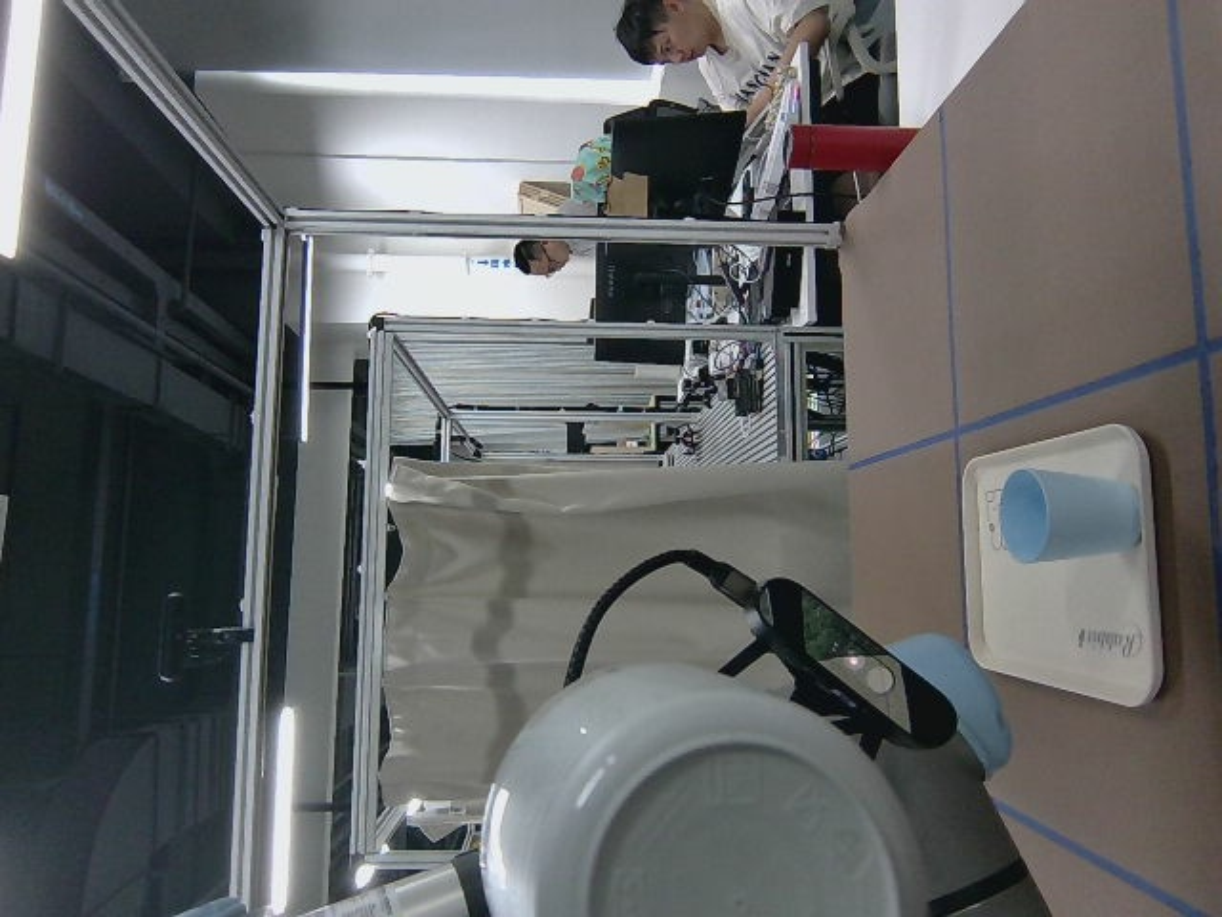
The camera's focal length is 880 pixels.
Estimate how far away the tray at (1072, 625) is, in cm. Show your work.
Actual span ≈ 22.3 cm
Edges: (1053, 439), (1068, 691)
Span in the image = √((1068 - 1053)² + (691 - 439)²) = 252 px
Distance = focal length × actual span / span in the image = 880 × 22.3 / 252 = 77.9 cm
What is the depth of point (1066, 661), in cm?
78.5
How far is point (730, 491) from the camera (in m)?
1.96
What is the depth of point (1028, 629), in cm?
84.8
